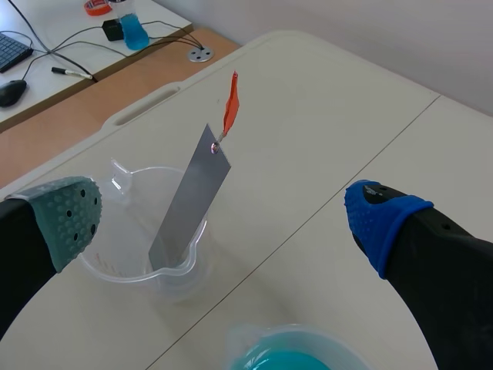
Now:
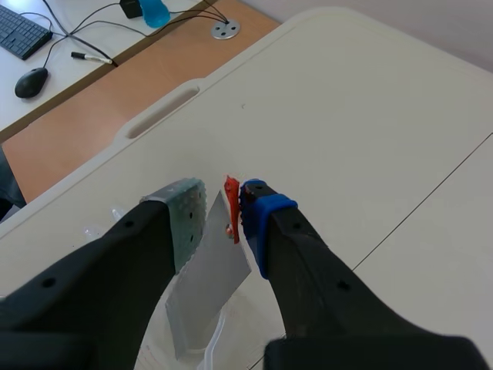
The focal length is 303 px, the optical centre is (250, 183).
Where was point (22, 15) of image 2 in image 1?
[2, 32]
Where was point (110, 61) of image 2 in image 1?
[90, 76]
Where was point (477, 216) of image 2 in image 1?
[403, 180]
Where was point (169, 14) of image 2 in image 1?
[149, 39]
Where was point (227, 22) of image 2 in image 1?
[202, 48]
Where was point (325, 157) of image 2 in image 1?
[286, 139]
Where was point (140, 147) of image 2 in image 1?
[126, 133]
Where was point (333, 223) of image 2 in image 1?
[292, 187]
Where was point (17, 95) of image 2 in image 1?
out of view
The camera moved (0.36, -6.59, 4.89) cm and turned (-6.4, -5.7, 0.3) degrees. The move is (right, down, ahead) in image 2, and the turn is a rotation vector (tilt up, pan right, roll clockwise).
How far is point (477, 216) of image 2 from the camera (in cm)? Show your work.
Same point in image 1: (403, 180)
Lens distortion: small
With the camera's turn undone = (403, 180) rotated by (6.4, 5.7, -0.3) degrees = (444, 144)
Disparity in y = 144 − 216 = -72 px
Pixels from centre = 144 − 183 = -39 px
Depth = (focal length × move down − pixels from centre × move ahead) ÷ disparity = (303 × (-6.59) − (-39) × 4.89) ÷ (-72) = (-1996.77 − (-190.71)) ÷ (-72) = -1806.06 ÷ (-72) = 25.1 cm
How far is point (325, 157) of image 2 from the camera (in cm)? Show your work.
Same point in image 1: (286, 139)
Lens distortion: small
With the camera's turn undone = (286, 139) rotated by (6.4, 5.7, -0.3) degrees = (318, 102)
Disparity in y = 102 − 157 = -55 px
Pixels from centre = 102 − 183 = -81 px
Depth = (focal length × move down − pixels from centre × move ahead) ÷ disparity = (303 × (-6.59) − (-81) × 4.89) ÷ (-55) = (-1996.77 − (-396.09)) ÷ (-55) = -1600.68 ÷ (-55) = 29.1 cm
